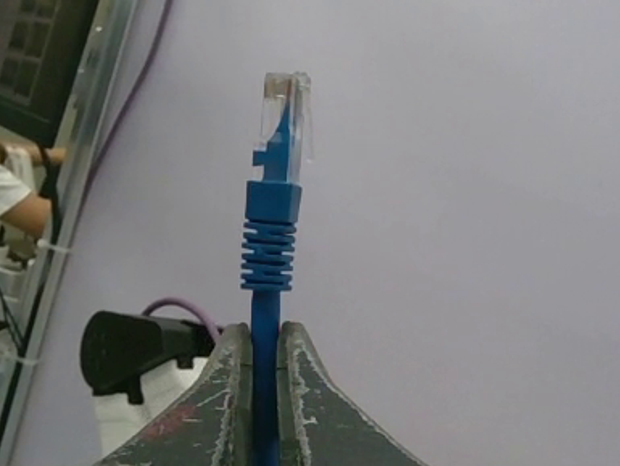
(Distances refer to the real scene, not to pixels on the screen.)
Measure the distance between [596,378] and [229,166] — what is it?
479mm

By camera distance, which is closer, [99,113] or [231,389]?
[231,389]

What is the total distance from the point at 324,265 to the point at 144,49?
1.029 ft

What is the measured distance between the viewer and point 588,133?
76.9cm

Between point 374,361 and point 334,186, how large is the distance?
0.205 metres

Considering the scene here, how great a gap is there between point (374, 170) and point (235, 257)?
0.603 ft

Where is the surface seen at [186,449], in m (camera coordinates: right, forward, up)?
(-0.015, 0.081, -0.025)

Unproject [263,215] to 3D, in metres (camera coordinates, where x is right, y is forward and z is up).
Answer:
(-0.009, 0.134, 0.003)

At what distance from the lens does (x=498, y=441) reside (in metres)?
0.803

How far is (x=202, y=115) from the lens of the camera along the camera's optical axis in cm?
77.8

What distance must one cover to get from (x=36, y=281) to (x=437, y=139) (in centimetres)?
47.9

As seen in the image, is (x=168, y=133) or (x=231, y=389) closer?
(x=231, y=389)

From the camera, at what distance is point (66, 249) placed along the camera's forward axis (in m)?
0.785

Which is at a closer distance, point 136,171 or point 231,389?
point 231,389

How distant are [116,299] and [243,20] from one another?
0.346 meters

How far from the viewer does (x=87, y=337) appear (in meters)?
0.559

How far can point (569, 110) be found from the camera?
0.767m

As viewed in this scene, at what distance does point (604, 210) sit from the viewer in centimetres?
77.6

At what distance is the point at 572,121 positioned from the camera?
2.520 ft

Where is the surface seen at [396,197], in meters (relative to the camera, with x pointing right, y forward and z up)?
(0.096, 0.781, 0.039)

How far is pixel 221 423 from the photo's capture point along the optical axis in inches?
3.59
